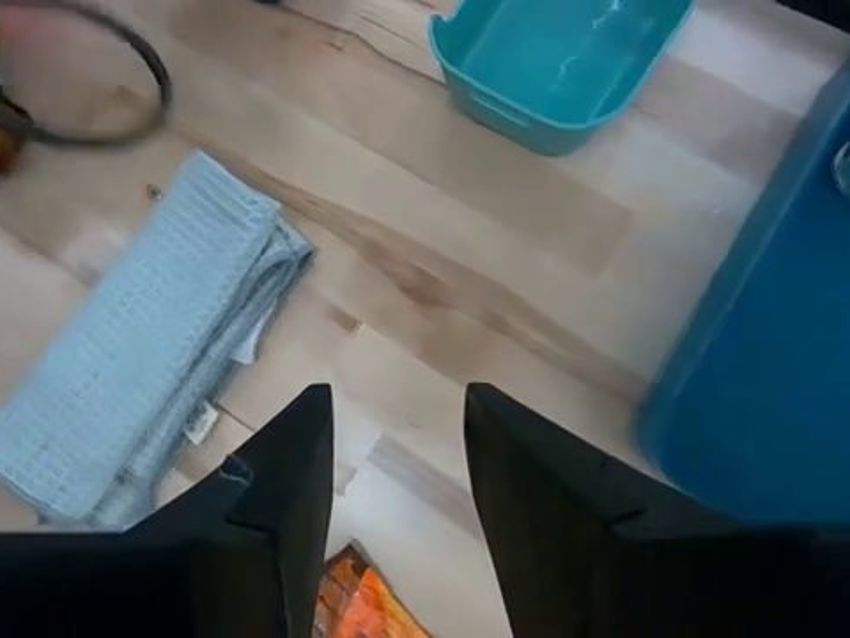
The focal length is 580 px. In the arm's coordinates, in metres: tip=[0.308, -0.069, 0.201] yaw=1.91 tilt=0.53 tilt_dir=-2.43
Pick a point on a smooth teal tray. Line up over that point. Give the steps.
Smooth teal tray: pixel (546, 61)
Going straight down, the gripper lands at: (458, 402)
Gap right in the image: about 0.054 m
Gap up in the image: about 0.193 m
Image right, in the arm's axes = (cos(yaw), sin(yaw)) = (cos(1.91), sin(1.91)) = (-0.333, 0.943)
Image up, in the arm's axes = (-sin(yaw), cos(yaw)) = (-0.943, -0.333)
Move = gap right * image right + gap up * image up = 0.054 * (-0.333, 0.943) + 0.193 * (-0.943, -0.333) = (-0.200, -0.013) m
Goal = tip + move = (0.308, -0.069) + (-0.200, -0.013) = (0.108, -0.082) m
Distance to move = sqrt((-0.200)^2 + (-0.013)^2) = 0.200 m
Already lined up (within 0.02 m)? 0.200 >= 0.02, so no
